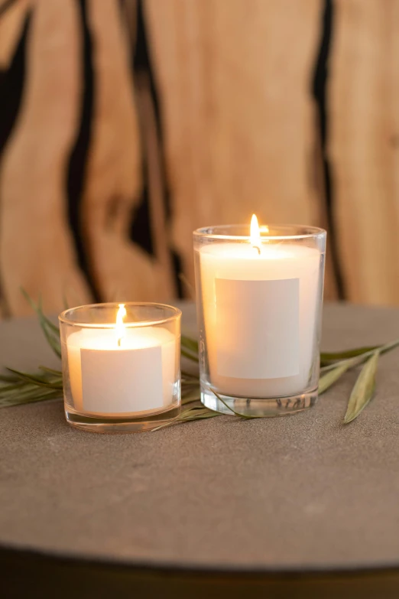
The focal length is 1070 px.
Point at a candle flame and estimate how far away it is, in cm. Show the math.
Position in the image: (120, 323)
Edge pixels: (119, 346), (121, 304)
Apparent size = √((121 − 119)² + (346 − 304)²) = 42 px
True size ≈ 2.3 cm
Distance from the camera = focal length × true size ÷ apparent size = 1070 × 2.3 ÷ 42 = 58.6 cm
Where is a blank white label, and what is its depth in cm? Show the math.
Position in the image: (257, 328)
Edge pixels: (256, 281), (258, 378)
Apparent size = √((258 − 256)² + (378 − 281)²) = 97 px
True size ≈ 5.4 cm
Distance from the camera = focal length × true size ÷ apparent size = 1070 × 5.4 ÷ 97 = 59.6 cm
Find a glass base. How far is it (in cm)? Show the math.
Position in the image: (259, 403)
Edge pixels: (201, 400), (314, 403)
Apparent size = √((314 − 201)² + (403 − 400)²) = 113 px
True size ≈ 6.3 cm
Distance from the camera = focal length × true size ÷ apparent size = 1070 × 6.3 ÷ 113 = 59.7 cm
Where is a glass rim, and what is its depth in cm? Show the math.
Position in the image: (264, 236)
Edge pixels: (193, 232), (326, 232)
Apparent size = 326 − 193 = 133 px
True size ≈ 7.8 cm
Distance from the camera = focal length × true size ÷ apparent size = 1070 × 7.8 ÷ 133 = 62.8 cm
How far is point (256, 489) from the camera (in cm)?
50.8
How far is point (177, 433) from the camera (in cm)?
57.4
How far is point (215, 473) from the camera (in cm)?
52.5
